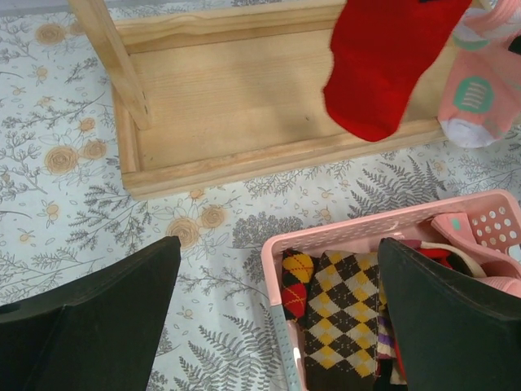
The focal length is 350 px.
First claim: the red sock at [391, 32] is not nearer the camera than the pink sock at [492, 73]. Second claim: the pink sock at [492, 73] is not nearer the camera than the red sock at [391, 32]. Which is accurate, the first claim or the second claim?
The second claim.
Which way, left or right, should you tell someone standing in front of the camera and facing it to turn so the pink sock at [492, 73] is straight ahead?
Left.
If the camera were rotated 180 degrees about its viewing axis, would the red sock at [391, 32] appear to the left of the gripper?
Yes.
Would it be false to say the red sock at [391, 32] is to the left of the pink sock at [492, 73] from the camera's view?
No.
